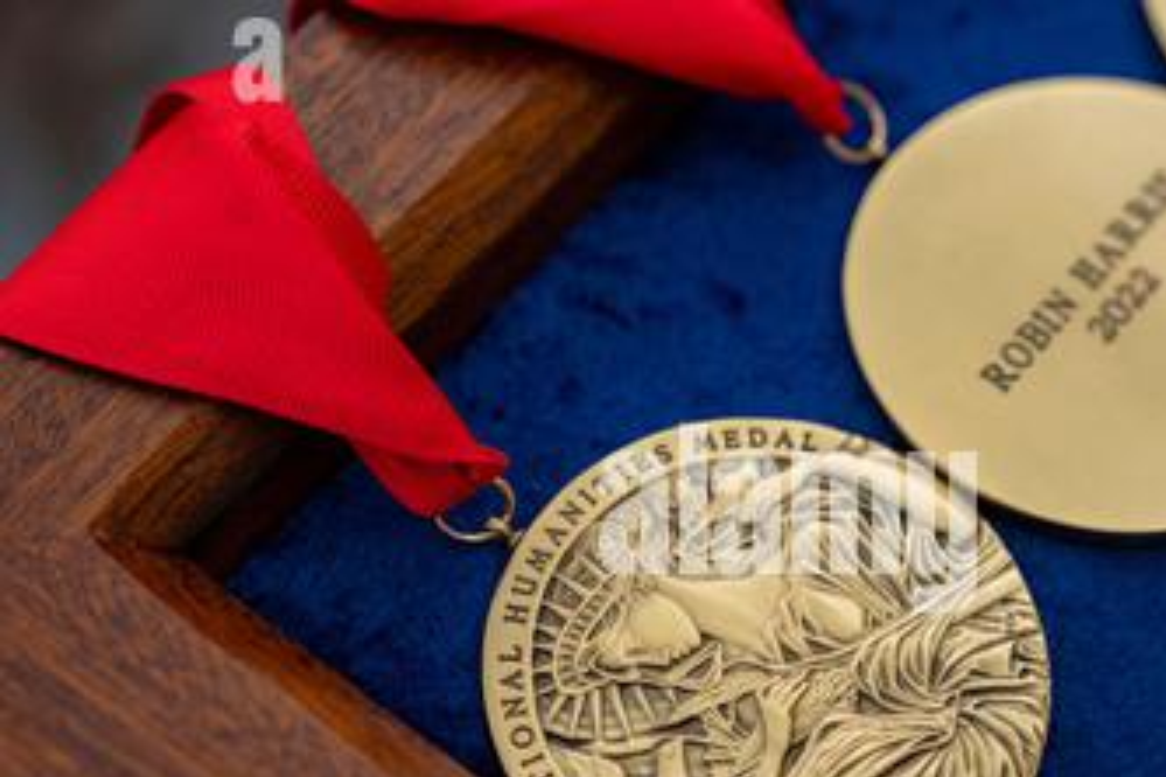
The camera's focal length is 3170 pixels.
Measured from the camera, the gold medal at pixel (765, 680) is forty-two centimetres away.
